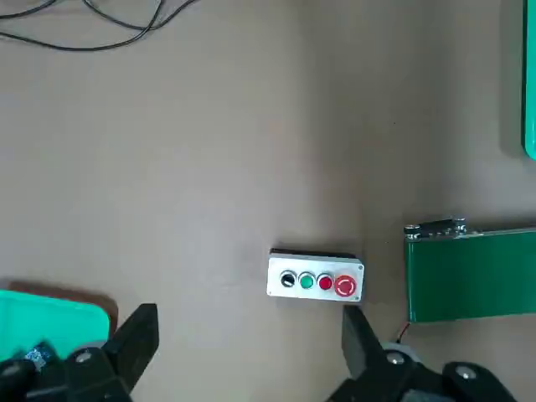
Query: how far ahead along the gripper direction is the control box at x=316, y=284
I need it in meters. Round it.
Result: 0.41 m.
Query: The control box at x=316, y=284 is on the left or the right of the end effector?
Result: Right.
